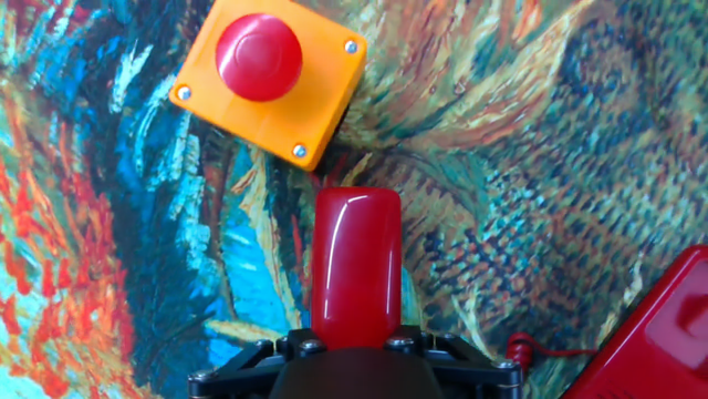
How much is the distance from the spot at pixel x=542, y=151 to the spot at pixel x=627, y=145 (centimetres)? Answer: roughly 5.3 centimetres
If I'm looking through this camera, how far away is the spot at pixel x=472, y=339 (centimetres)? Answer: The camera is 31.2 centimetres from the spot at pixel x=472, y=339.
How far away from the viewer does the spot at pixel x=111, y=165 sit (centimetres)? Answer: Roughly 31.5 centimetres from the viewpoint.
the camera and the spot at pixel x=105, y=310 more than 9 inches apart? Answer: Yep
